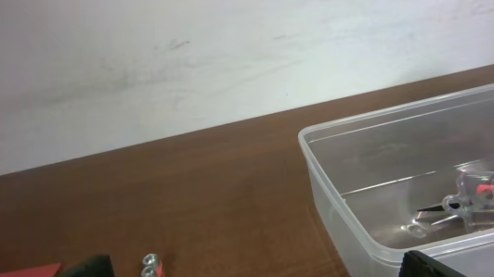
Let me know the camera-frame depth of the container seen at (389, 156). About 0.354 metres.
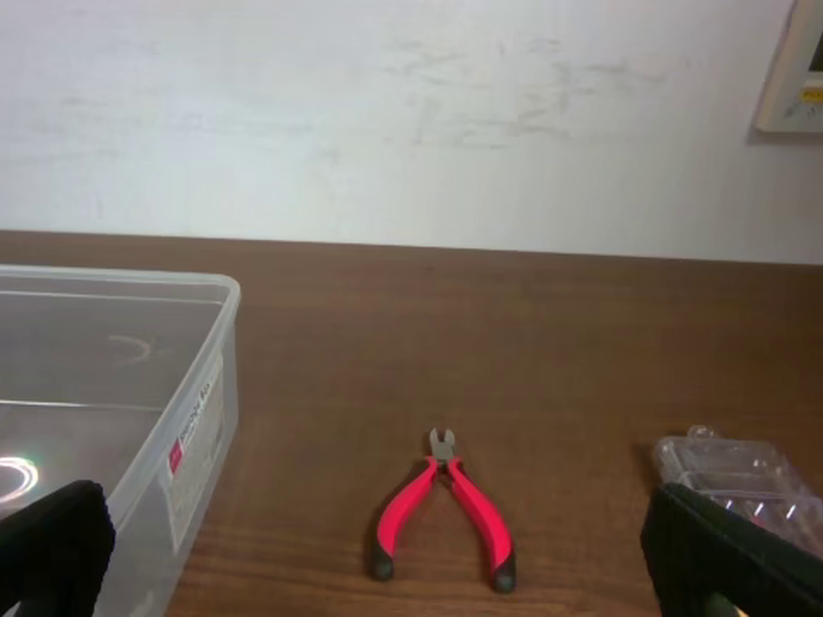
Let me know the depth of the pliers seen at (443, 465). About 0.329 metres.
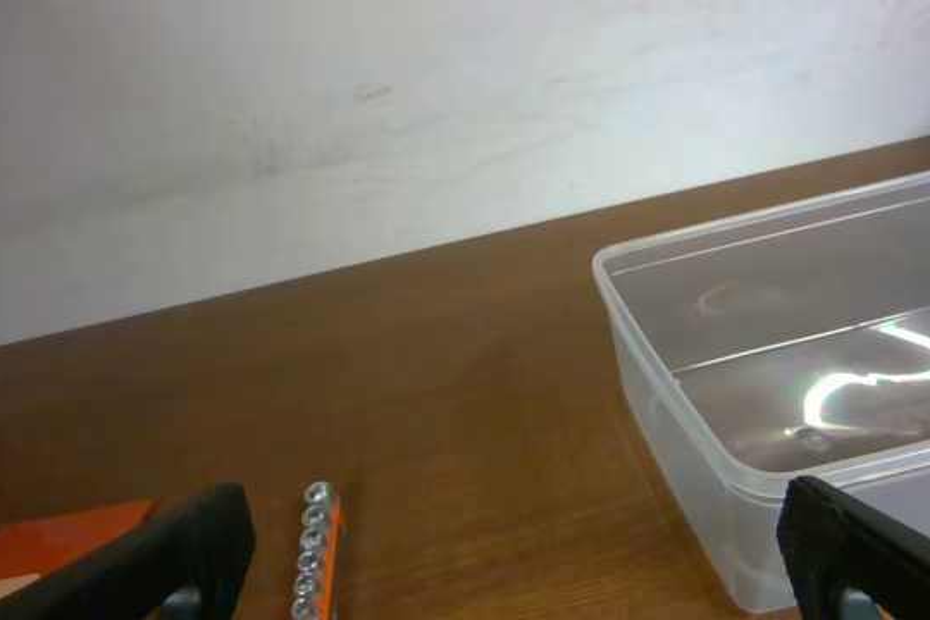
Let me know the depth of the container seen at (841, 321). About 0.373 metres.
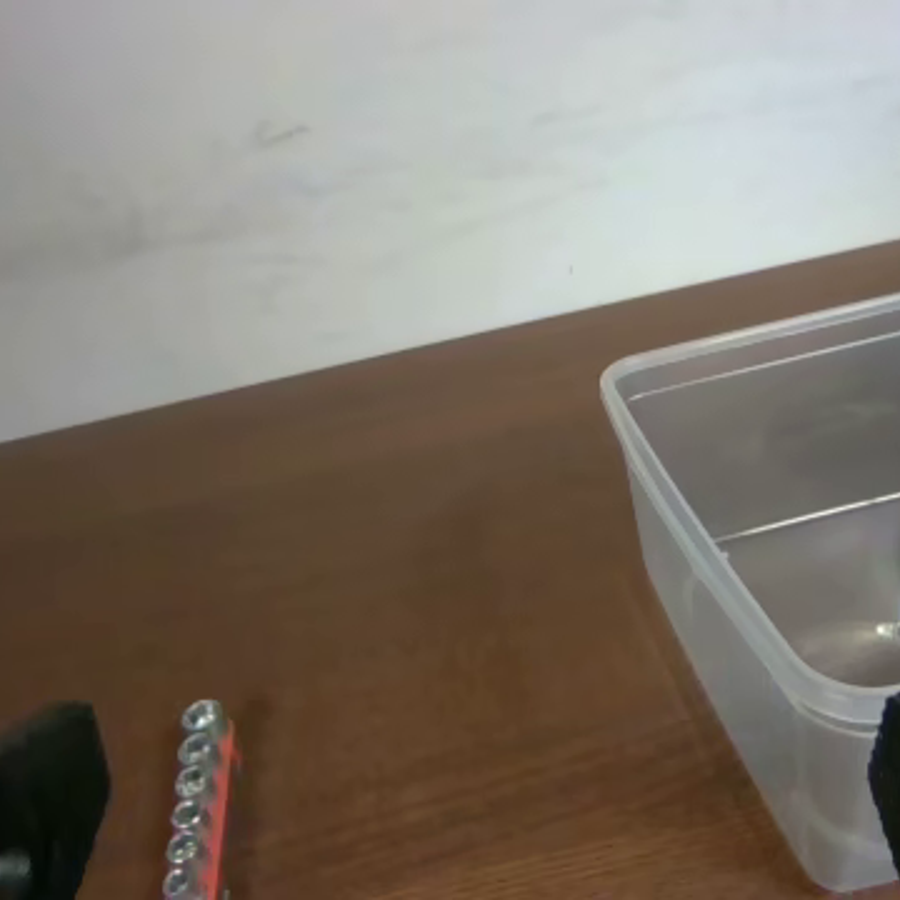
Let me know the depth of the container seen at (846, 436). About 0.354 metres.
